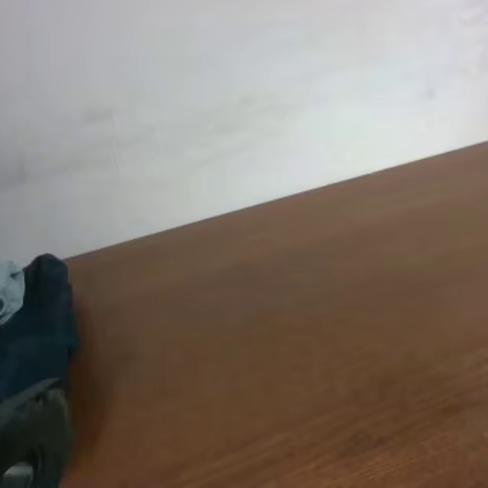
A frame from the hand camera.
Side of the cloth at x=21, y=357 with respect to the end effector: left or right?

Left, that's it.

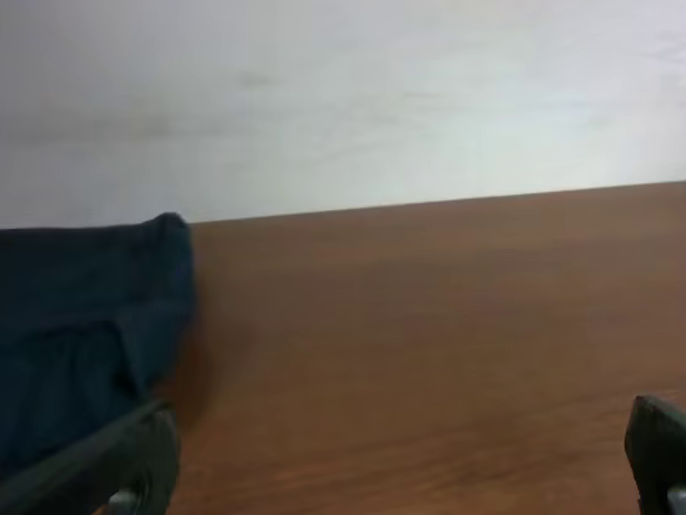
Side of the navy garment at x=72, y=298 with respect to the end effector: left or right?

Left, that's it.

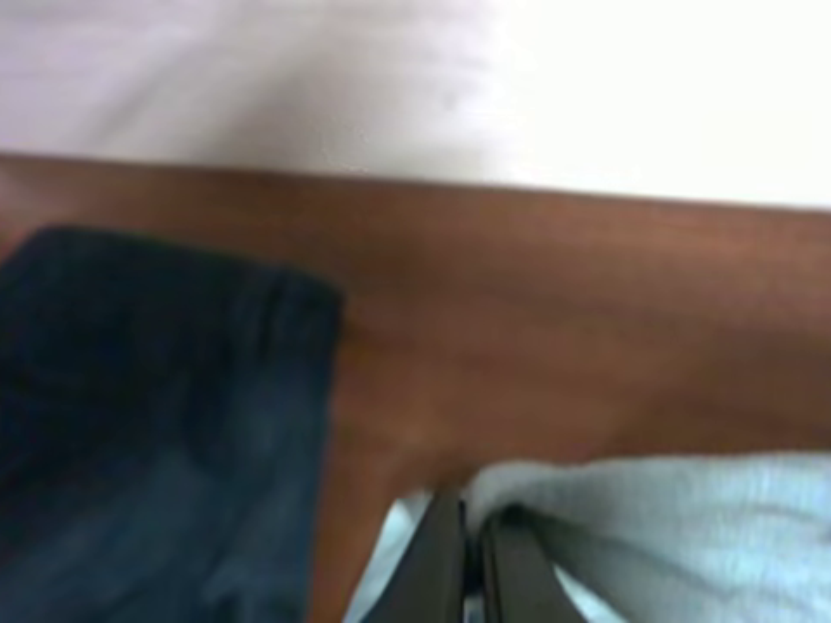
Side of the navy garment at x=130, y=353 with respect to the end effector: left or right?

Left, that's it.

